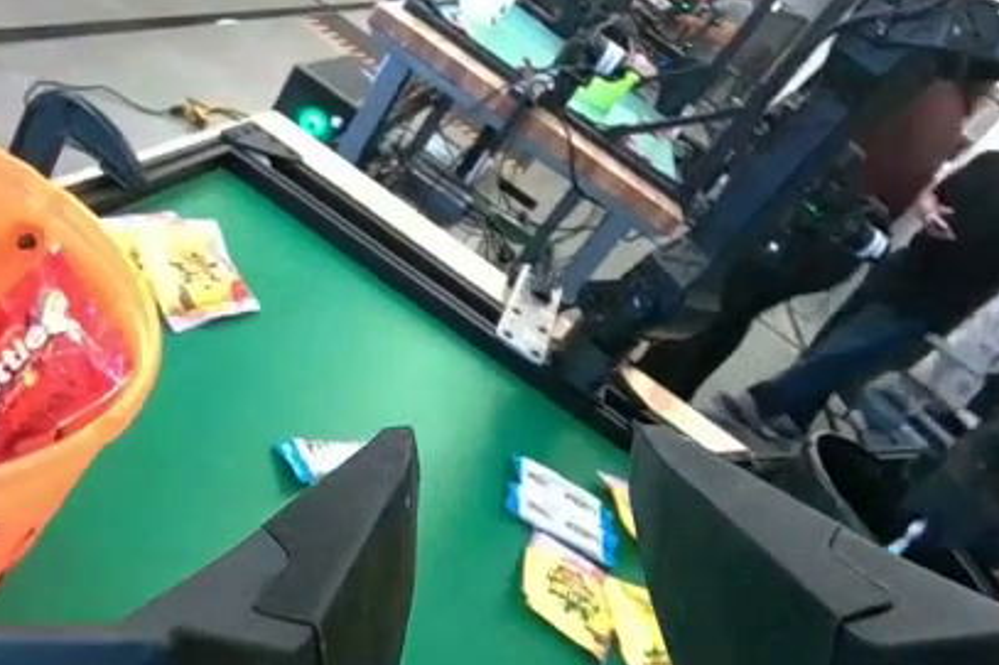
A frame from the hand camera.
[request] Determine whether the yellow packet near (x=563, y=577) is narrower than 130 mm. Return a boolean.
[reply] True
